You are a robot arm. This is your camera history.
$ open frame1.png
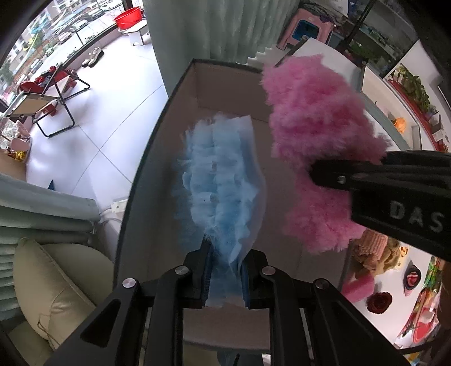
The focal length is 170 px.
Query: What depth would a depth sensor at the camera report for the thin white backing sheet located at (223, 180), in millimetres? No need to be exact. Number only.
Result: 113
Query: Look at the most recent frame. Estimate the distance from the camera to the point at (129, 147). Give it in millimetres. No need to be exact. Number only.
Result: 777
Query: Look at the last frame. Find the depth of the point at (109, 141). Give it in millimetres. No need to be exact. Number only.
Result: 779
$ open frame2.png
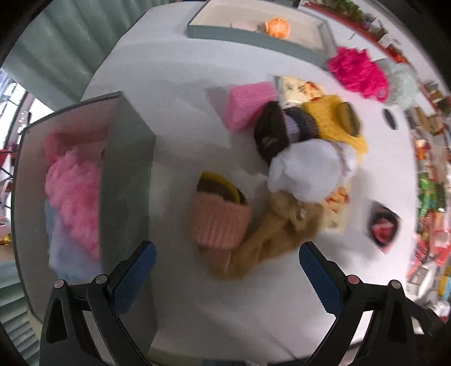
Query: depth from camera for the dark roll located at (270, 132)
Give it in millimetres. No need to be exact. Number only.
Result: 160
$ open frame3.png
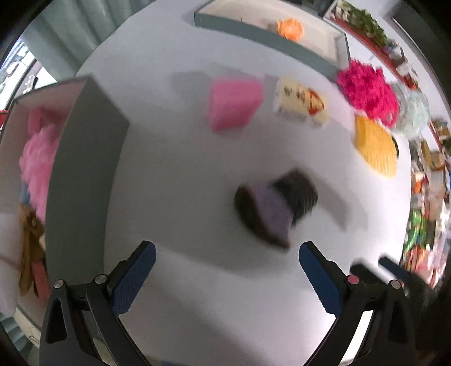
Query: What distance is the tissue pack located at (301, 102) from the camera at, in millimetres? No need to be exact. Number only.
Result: 177
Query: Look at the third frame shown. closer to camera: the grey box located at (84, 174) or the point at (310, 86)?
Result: grey box located at (84, 174)
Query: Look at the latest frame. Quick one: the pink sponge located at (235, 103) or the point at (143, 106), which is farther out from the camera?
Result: point at (143, 106)
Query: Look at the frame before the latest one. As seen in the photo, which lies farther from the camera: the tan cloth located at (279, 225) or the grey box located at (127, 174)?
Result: tan cloth
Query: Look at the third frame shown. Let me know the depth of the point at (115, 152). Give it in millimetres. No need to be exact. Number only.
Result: 166
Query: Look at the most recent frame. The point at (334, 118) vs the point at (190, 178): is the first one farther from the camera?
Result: Yes.
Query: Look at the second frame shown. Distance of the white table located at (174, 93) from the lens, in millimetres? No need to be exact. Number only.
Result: 208
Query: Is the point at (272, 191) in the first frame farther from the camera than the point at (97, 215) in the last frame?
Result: Yes.
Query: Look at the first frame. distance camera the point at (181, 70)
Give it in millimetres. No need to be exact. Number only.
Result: 561
